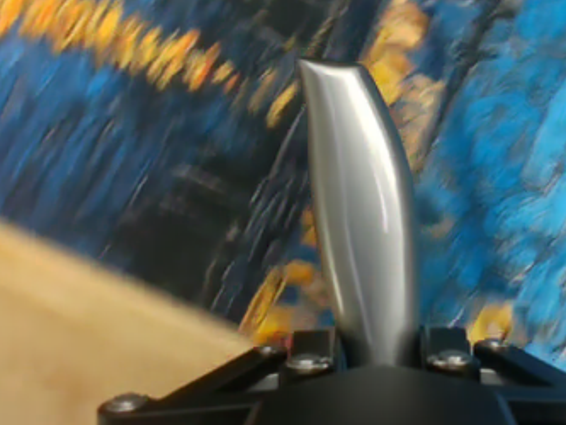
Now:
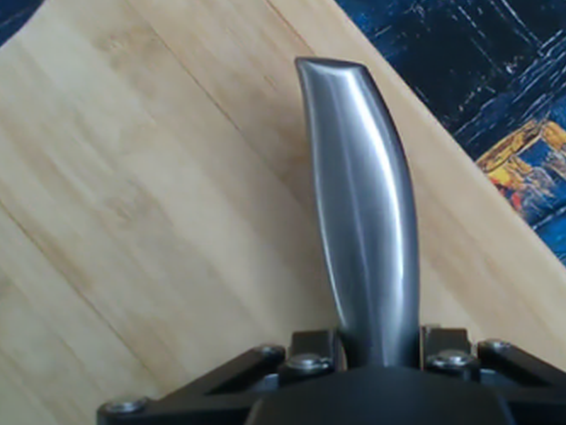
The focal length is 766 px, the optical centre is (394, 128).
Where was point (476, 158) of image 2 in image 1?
[239, 327]
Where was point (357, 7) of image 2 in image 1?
[75, 244]
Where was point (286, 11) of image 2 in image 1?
[4, 286]
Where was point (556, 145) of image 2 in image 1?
[303, 284]
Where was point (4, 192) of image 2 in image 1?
out of view
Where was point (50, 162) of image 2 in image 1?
out of view
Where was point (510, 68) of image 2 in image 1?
[232, 236]
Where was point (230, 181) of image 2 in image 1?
out of view
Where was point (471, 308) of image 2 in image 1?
out of view
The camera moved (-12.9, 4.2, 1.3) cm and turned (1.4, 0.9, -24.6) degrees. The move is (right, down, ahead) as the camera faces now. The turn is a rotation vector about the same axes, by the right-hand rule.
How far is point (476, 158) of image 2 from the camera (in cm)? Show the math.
Same point in image 1: (239, 327)
Lens distortion: small
Without the rotation = (239, 327) rotated by (-1.4, -0.9, 24.6) degrees = (152, 261)
Parallax in x = 152 - 476 = -324 px
Pixels from centre = 152 - 394 = -242 px
Depth = (focal length * move right - pixels from centre * move ahead) / parallax = (766 * (-12.9) - (-242) * 1.3) / (-324) = (-9881.4 - (-314.6)) / (-324) = -9566.8 / (-324) = 29.5 cm
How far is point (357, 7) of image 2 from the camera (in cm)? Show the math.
Same point in image 1: (75, 244)
Lens distortion: small
Without the rotation = (75, 244) rotated by (-1.4, -0.9, 24.6) degrees = (37, 116)
Parallax in x = 37 - 357 = -320 px
Pixels from centre = 37 - 394 = -357 px
Depth = (focal length * move right - pixels from centre * move ahead) / parallax = (766 * (-12.9) - (-357) * 1.3) / (-320) = (-9881.4 - (-464.1)) / (-320) = -9417.3 / (-320) = 29.4 cm
